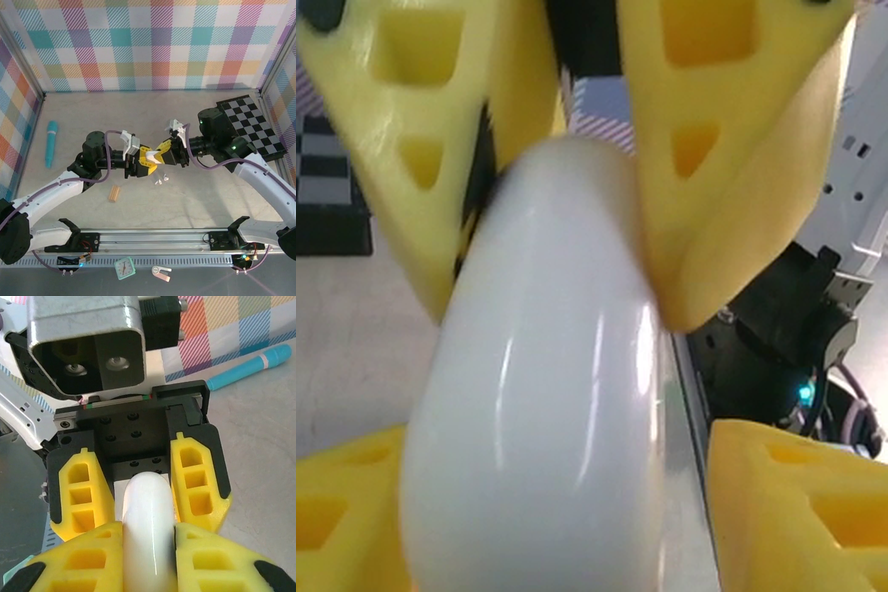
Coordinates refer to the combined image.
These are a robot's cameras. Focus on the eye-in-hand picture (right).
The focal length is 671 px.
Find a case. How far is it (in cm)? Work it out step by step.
Location: (531, 375)
Opposite edges: (429, 373), (659, 373)
Size in the image = 659 - 429 = 230 px
True size ≈ 2.2 cm
Depth = focal length × true size / size in the image = 671 × 2.2 / 230 = 6.4 cm
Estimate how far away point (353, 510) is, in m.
0.065
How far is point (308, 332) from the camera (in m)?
0.469
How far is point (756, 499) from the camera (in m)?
0.074
